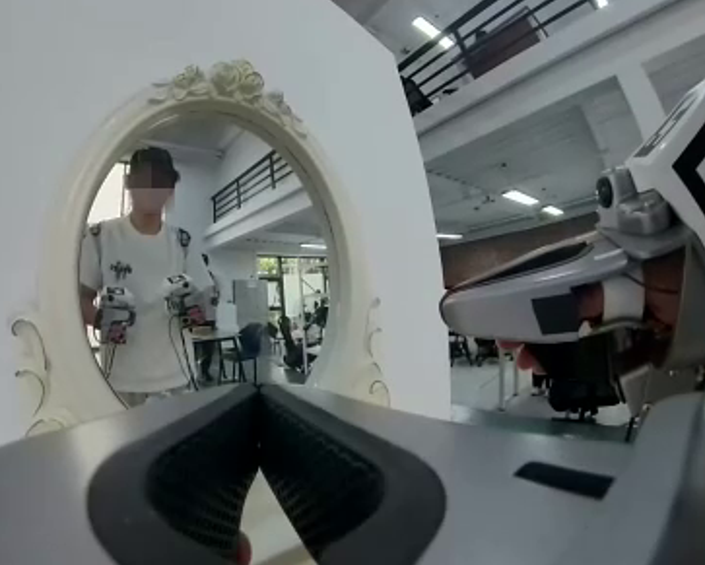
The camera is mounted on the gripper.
| camera range to the spot at pixel 507,191 | 453.8 centimeters. |
| camera range to the spot at pixel 422,280 | 81.0 centimeters. |
| camera range to the spot at pixel 63,195 | 23.1 centimeters. |
| camera range to the spot at pixel 490,88 | 231.6 centimeters. |
| camera range to the spot at pixel 311,70 | 57.8 centimeters. |
| camera range to the spot at pixel 123,33 | 27.0 centimeters. |
